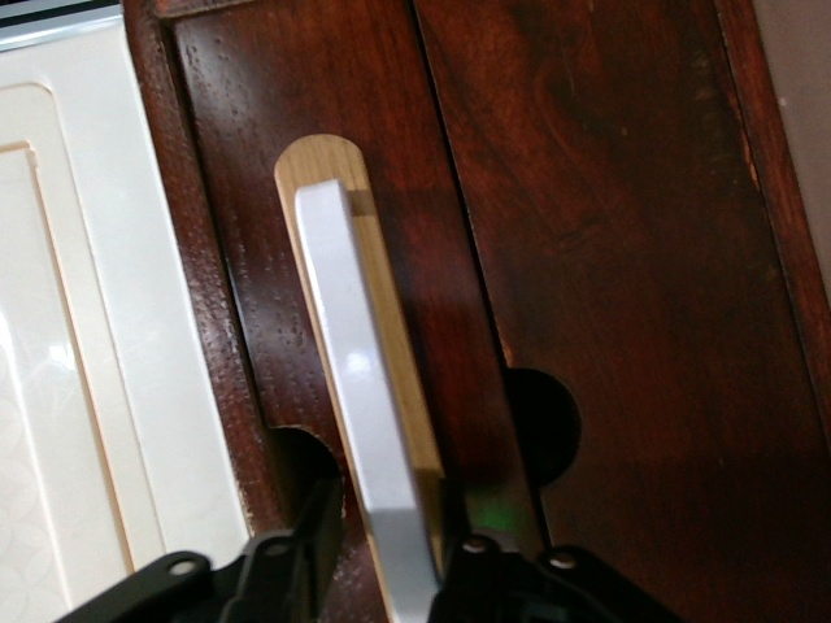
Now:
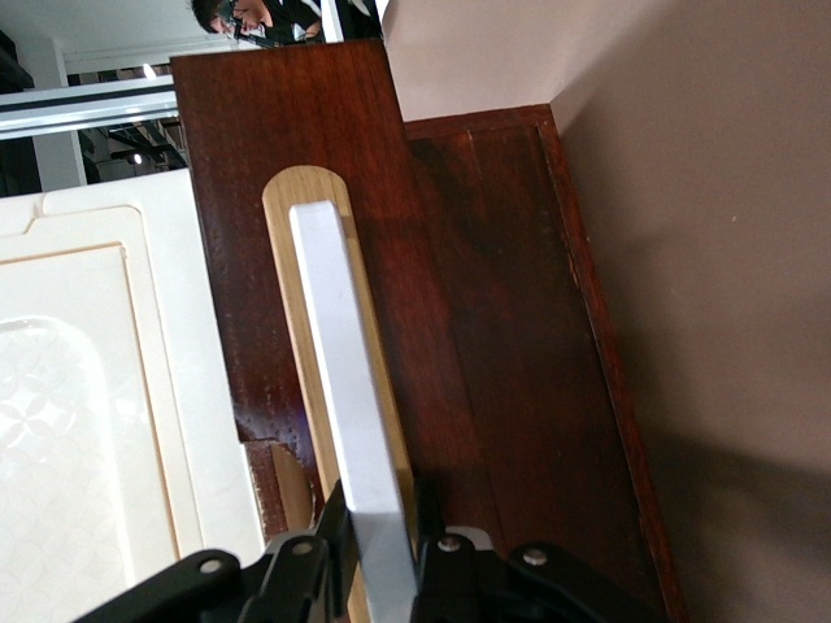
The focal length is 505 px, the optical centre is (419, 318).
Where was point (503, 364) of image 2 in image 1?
[629, 318]
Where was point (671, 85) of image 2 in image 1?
out of view
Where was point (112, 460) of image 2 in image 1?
[39, 469]
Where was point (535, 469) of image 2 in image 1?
[681, 485]
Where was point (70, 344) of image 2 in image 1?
out of view
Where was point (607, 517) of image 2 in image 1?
[801, 563]
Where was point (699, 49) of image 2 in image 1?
out of view
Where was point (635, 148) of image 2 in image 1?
out of view
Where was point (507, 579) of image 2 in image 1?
on the gripper
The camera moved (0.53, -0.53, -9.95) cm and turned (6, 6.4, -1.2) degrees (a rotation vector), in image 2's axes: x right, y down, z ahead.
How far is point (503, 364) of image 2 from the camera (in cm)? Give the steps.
In image 1: (629, 318)
Lens distortion: small
Without the rotation = (629, 318) rotated by (-6, -6.4, 1.2) degrees = (566, 374)
Shift in x = 566 − 503 = 63 px
Pixels from centre = 566 − 419 = 147 px
Depth = (focal length × move right − pixels from centre × move ahead) / shift = (505 × 0.53 − 147 × (-9.95)) / 63 = (267.65 − (-1462.65)) / 63 = 1730.3 / 63 = 27.5 cm
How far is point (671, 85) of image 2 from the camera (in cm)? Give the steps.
In image 1: out of view, so can't triangulate
Estimated depth ≈ 19.3 cm
